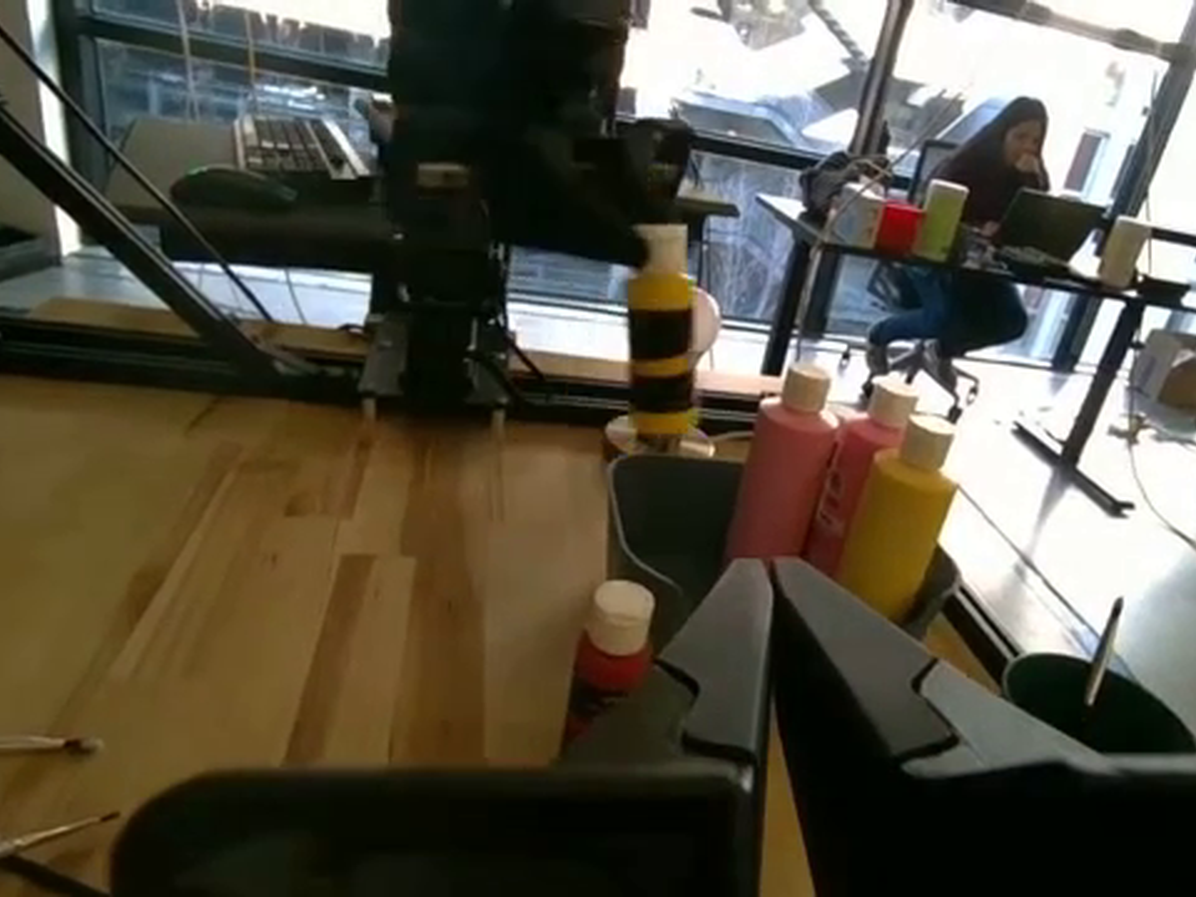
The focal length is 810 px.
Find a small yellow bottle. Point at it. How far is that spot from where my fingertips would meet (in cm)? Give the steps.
Where the fingertips would meet: pixel (782, 585), depth ≈ 10.9 cm
Small yellow bottle: pixel (905, 499), depth ≈ 44.0 cm
Ahead = object depth - fingertip depth = 44.0 - 10.9 = 33.1 cm
Right of the fingertips ≈ 9.9 cm
Down from the fingertips ≈ 1.0 cm
Straight-line distance = √(ahead² + right² + down²) = √(33.1² + 9.9² + 1.0²) = 34.6 cm
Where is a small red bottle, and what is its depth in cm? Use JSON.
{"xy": [614, 649], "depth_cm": 35.3}
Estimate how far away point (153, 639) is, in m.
0.409
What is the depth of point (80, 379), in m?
0.634
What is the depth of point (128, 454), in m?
0.554
